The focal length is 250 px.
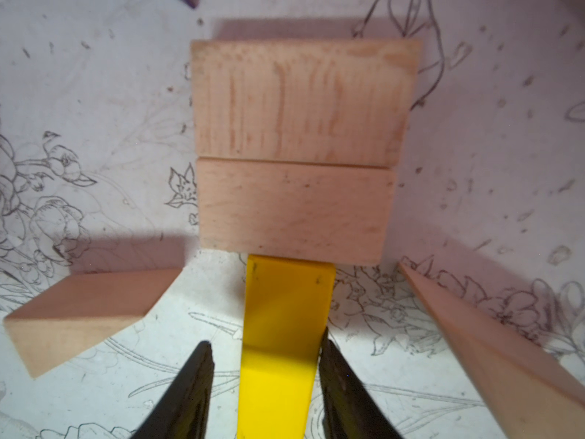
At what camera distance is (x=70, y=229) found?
0.099 metres

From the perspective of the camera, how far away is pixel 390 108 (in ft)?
0.220

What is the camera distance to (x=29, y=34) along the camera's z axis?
0.247 feet

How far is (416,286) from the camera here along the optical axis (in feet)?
0.284

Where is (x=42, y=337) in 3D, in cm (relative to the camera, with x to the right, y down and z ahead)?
(-9.0, 4.0, 8.0)

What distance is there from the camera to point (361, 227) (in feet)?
0.254

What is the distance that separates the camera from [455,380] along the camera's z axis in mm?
113

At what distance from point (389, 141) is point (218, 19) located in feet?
0.204

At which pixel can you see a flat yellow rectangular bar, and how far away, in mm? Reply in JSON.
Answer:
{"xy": [283, 323], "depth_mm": 90}

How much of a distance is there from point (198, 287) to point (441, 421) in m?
0.123

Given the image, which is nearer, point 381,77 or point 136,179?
point 381,77

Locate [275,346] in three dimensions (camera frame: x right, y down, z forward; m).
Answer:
(-0.007, 0.045, 0.093)

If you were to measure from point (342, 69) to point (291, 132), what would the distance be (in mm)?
19

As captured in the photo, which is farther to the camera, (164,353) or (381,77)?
(164,353)

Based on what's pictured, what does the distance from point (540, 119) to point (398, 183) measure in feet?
0.134

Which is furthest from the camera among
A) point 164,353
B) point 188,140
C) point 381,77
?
point 164,353

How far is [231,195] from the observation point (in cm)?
7.6

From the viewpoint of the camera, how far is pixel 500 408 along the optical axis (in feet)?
0.257
